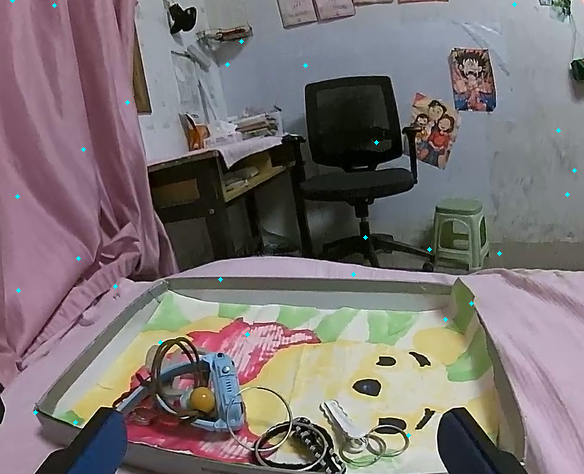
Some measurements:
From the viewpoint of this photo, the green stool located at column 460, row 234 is 5.7 feet away.
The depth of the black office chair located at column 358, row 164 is 6.2 feet.
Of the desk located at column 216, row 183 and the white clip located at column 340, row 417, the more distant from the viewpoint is the desk.
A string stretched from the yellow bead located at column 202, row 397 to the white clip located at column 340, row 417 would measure 0.3 feet.
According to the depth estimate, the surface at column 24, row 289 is 2.1 feet from the camera.
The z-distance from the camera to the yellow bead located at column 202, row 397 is 0.7 feet.
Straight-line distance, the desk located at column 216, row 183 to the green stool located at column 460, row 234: 4.2 feet.
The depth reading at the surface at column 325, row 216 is 7.1 feet.
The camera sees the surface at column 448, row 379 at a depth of 0.9 feet.
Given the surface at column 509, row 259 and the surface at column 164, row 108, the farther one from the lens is the surface at column 509, row 259.
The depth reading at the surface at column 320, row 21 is 6.0 feet.
